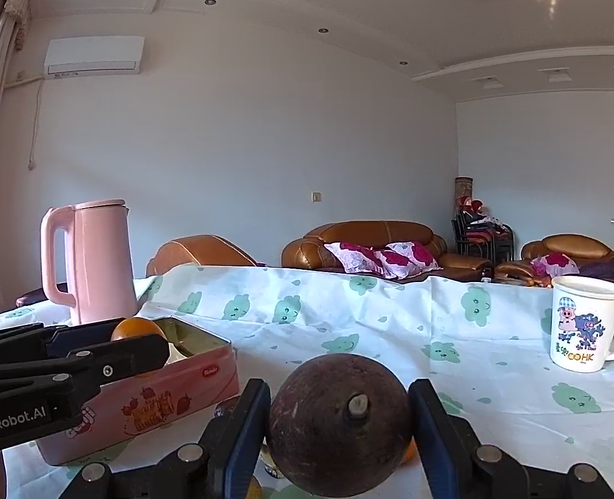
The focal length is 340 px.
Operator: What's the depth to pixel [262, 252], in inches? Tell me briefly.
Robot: Along the camera's viewing axis, pixel [262, 252] is 117.4in out.
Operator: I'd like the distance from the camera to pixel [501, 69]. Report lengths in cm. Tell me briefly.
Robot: The z-distance from the camera to pixel [501, 69] is 319.6cm.
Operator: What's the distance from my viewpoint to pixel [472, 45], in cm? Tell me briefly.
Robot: Pixel [472, 45] appears at a camera distance of 296.5cm.
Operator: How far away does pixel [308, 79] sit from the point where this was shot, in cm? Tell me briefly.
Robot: Relative to the camera, pixel [308, 79] sits at a depth of 316.5cm.
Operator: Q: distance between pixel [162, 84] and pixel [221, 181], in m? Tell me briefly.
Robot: The distance separating pixel [162, 84] and pixel [221, 181] is roughly 1.000m.
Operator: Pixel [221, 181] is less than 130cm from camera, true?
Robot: nope
